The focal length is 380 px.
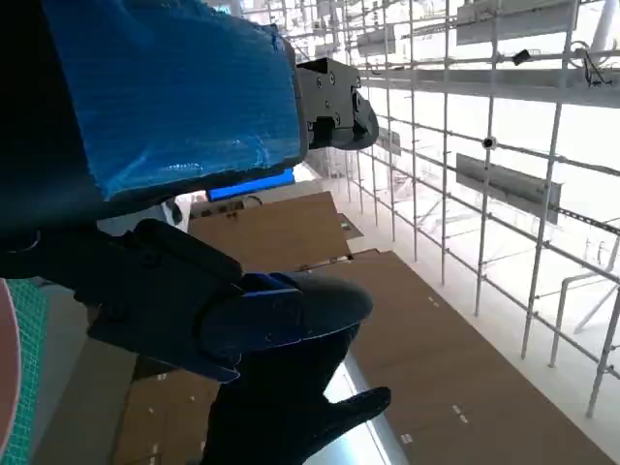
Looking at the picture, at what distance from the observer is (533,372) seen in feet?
8.116

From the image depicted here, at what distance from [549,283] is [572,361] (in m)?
0.523

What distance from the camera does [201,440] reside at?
2.319 metres

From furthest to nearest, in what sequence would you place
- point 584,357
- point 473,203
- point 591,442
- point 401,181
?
point 401,181 → point 473,203 → point 584,357 → point 591,442

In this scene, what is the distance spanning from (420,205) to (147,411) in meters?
3.008

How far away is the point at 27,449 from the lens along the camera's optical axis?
39.1 cm

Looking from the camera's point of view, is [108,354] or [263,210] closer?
[108,354]

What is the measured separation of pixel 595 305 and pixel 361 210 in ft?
9.478

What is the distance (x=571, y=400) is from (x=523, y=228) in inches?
45.26

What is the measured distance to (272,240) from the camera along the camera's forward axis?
13.561ft

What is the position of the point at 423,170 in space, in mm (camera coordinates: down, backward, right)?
(-622, -3700, 1122)

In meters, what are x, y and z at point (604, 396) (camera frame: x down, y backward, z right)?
(0.955, -2.220, 1.747)

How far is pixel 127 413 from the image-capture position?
2546 mm

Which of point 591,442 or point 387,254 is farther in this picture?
point 387,254

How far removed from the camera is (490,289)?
3.172 meters

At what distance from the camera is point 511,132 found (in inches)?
101.63

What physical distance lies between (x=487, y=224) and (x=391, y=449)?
6.485ft

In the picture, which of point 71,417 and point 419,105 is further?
point 419,105

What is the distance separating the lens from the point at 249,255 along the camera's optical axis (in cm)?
398.2

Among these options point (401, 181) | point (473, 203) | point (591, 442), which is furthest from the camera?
point (401, 181)

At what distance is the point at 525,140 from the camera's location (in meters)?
2.492

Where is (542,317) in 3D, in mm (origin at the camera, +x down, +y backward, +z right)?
(578, -2637, 1641)

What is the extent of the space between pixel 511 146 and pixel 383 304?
1.447 metres
